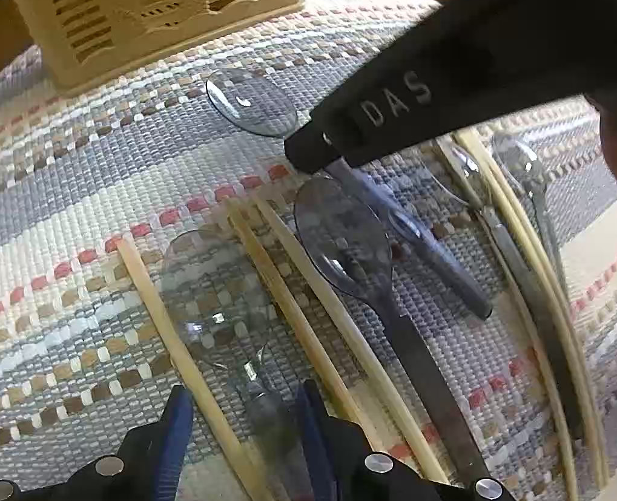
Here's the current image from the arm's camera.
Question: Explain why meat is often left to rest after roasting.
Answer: Resting lets the juices settle back through the meat, so less runs out when it's carved.

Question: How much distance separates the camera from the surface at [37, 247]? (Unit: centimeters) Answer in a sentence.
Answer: From the viewpoint of this photo, the surface at [37, 247] is 13.0 cm away.

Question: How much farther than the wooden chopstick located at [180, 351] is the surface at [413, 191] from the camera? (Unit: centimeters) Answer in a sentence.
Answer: The surface at [413, 191] is farther from the camera than the wooden chopstick located at [180, 351] by 4.4 cm.

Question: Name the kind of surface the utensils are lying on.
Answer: A striped, woven cloth

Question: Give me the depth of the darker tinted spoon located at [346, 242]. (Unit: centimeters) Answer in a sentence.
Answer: The distance between the lens and the darker tinted spoon located at [346, 242] is 14.7 cm.

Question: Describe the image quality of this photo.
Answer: The photo is somewhat soft and grainy, though the main objects are still easy to make out.

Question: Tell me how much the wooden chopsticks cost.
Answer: I can't tell what the chopsticks cost from a photo.

